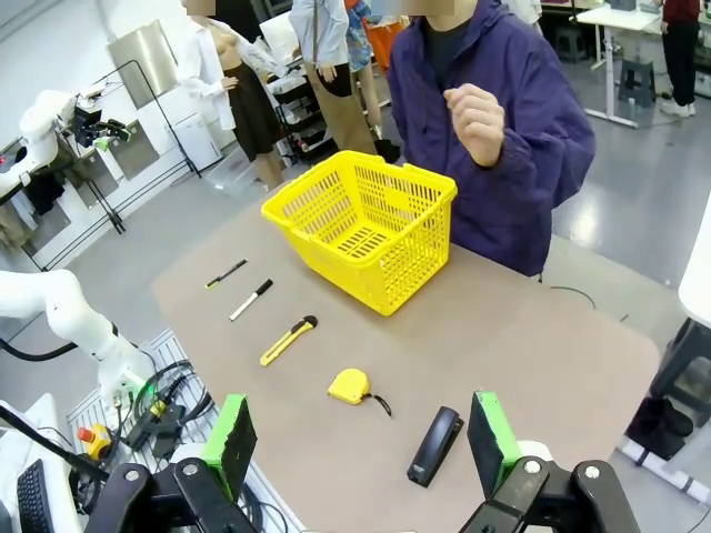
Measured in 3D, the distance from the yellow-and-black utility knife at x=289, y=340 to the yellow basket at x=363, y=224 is 35.8 cm.
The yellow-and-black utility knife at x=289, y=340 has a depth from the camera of 79.7 cm.
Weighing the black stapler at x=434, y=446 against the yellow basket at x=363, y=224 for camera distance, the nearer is the black stapler.
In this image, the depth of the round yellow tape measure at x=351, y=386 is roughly 66.4 cm.
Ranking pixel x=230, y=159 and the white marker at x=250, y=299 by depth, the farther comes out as pixel x=230, y=159.
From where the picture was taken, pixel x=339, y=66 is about 205.4 cm away.
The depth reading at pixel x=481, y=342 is 67.3 cm.
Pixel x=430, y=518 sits 48.9 cm from the camera.
